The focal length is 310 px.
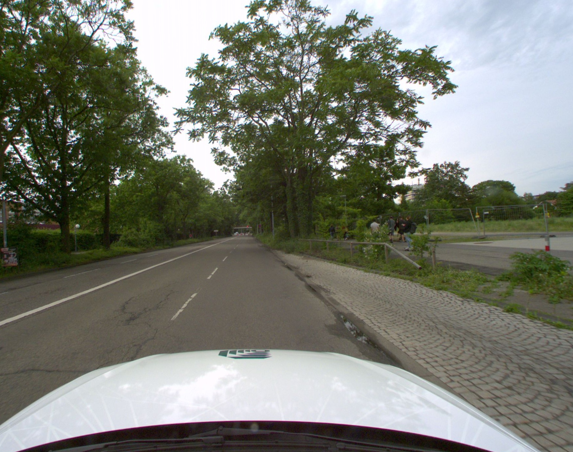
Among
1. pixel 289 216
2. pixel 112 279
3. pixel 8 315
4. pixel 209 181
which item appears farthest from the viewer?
pixel 209 181

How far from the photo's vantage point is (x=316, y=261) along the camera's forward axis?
1410 cm

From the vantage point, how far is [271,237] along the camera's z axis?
33.1m

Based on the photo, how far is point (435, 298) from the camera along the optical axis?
6.45m

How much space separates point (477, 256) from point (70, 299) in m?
12.4

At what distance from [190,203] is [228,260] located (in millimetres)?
31792

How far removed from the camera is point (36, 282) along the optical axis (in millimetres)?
10264

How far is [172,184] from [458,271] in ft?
122

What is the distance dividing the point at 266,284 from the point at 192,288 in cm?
205

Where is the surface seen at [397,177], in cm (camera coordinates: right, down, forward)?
(1066, -478, 3319)

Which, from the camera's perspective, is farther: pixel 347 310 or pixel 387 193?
pixel 387 193

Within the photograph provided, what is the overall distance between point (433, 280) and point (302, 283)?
10.3ft

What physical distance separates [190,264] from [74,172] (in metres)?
10.3

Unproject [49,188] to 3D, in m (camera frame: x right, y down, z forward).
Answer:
(-17.25, -2.70, 20.45)

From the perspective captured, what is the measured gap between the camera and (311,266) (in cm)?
1242

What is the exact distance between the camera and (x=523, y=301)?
574 centimetres

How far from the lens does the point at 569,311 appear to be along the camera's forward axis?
5099mm

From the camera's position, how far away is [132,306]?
6.04 metres

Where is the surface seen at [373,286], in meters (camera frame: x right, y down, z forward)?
(2.01, 1.44, 7.86)

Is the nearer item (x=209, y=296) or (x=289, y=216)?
(x=209, y=296)

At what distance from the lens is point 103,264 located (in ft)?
55.5

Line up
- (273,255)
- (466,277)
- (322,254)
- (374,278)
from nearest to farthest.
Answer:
(466,277) → (374,278) → (322,254) → (273,255)

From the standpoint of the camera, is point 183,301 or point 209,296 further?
point 209,296
